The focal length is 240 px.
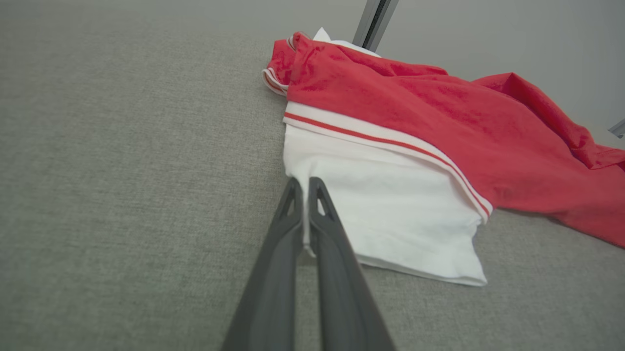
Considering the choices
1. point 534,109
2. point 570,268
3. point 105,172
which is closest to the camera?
point 105,172

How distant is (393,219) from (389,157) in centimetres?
4.5

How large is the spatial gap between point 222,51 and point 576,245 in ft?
1.172

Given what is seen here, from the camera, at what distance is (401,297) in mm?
127

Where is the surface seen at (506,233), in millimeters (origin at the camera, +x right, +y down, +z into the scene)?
(139, 47, 167)

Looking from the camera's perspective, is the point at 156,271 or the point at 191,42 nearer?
the point at 156,271

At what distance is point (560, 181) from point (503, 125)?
6.5 cm

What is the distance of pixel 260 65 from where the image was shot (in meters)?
0.240

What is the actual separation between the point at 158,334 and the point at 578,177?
30.9 centimetres

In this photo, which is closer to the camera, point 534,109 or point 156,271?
point 156,271

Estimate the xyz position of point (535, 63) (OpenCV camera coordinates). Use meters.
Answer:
(0.639, -0.300, 0.651)

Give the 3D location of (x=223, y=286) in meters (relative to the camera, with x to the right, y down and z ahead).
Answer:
(-0.041, 0.056, 0.111)

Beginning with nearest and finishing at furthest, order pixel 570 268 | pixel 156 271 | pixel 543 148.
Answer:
pixel 156 271
pixel 570 268
pixel 543 148

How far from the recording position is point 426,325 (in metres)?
0.121

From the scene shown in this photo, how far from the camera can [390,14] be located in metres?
0.567

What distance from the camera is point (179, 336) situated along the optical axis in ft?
0.319

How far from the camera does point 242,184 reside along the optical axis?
0.478 feet

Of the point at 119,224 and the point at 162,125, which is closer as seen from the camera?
the point at 119,224

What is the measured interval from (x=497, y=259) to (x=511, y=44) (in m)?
0.733

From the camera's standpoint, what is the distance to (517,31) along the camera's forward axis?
0.590m

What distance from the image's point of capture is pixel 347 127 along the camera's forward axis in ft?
0.584

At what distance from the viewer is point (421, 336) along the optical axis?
0.118 metres

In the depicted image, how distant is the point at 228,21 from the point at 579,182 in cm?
64.9
